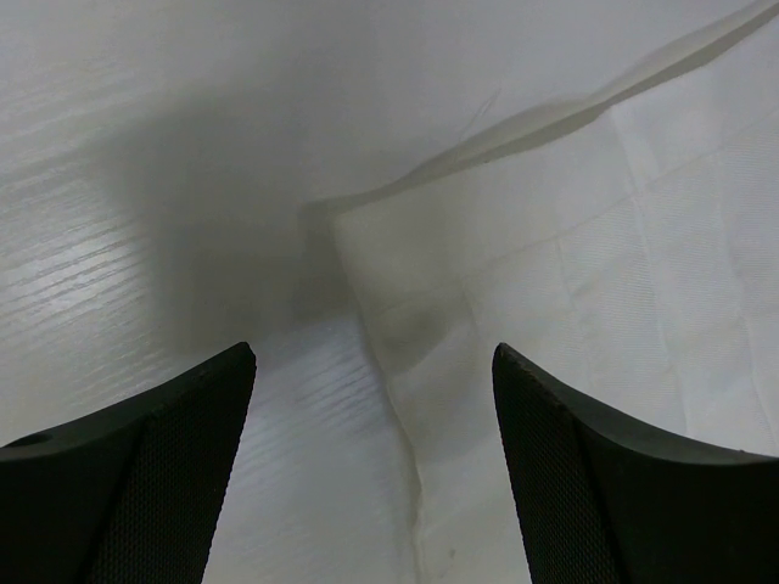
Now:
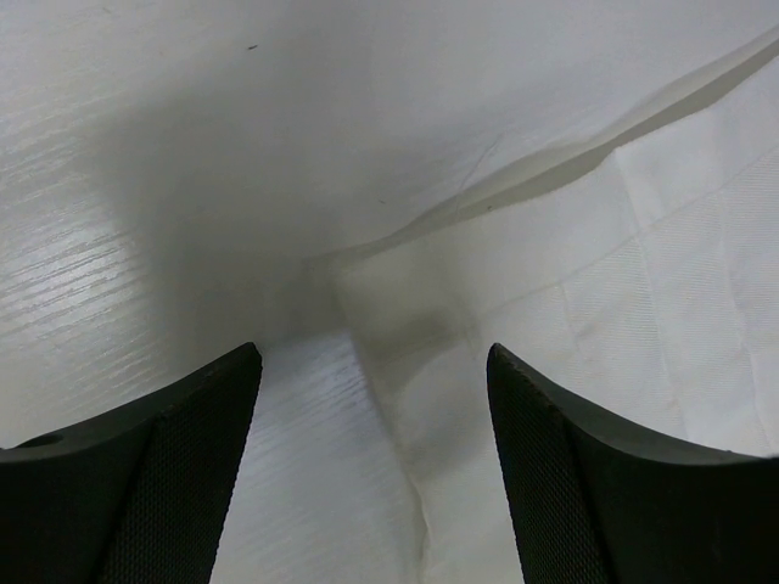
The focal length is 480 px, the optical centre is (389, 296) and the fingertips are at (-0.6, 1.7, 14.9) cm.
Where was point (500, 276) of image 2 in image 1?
[499, 228]
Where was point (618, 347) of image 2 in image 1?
[614, 308]
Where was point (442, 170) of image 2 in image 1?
[441, 122]
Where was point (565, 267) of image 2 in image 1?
[562, 222]
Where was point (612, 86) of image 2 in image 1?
[609, 44]
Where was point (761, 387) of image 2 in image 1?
[758, 358]
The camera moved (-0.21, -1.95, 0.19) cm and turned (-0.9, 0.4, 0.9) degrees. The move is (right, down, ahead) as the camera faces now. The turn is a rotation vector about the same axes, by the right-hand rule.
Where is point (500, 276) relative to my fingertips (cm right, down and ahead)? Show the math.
In image 1: (499, 228)
Lens distortion: small
Without the rotation = (499, 228) rotated by (0.9, -0.4, -0.9) degrees = (495, 219)
Parallax in y = 219 - 276 = -57 px
Pixels from centre = 219 - 296 = -77 px
Depth = (focal length * move down - pixels from centre * move ahead) / parallax = (480 * (-1.95) - (-77) * 0.19) / (-57) = (-936 - (-14.63)) / (-57) = -921.37 / (-57) = 16.2 cm
Right of the camera = (x - centre x) * depth / focal length = (500 - 389) * 16.2 / 480 = 3.7 cm
Down from the camera = (y - centre y) * depth / focal length = (276 - 296) * 16.2 / 480 = -0.7 cm
From the fingertips = (right, down, depth) - fingertips = (3.7, -0.7, 16.2) - (-0.6, 1.7, 14.9) = (4.3, -2.4, 1.3) cm
Between the fingers? no
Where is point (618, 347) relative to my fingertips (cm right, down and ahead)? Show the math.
In image 1: (614, 308)
Lens distortion: small
Without the rotation = (614, 308) rotated by (0.9, -0.4, -0.9) degrees = (610, 297)
Parallax in y = 297 - 347 = -50 px
Pixels from centre = 297 - 296 = 1 px
Depth = (focal length * move down - pixels from centre * move ahead) / parallax = (480 * (-1.95) - 1 * 0.19) / (-50) = (-936 - 0.19) / (-50) = -936.19 / (-50) = 18.7 cm
Right of the camera = (x - centre x) * depth / focal length = (618 - 389) * 18.7 / 480 = 8.9 cm
Down from the camera = (y - centre y) * depth / focal length = (347 - 296) * 18.7 / 480 = 2.0 cm
From the fingertips = (right, down, depth) - fingertips = (8.9, 2.0, 18.7) - (-0.6, 1.7, 14.9) = (9.5, 0.3, 3.8) cm
Between the fingers? no
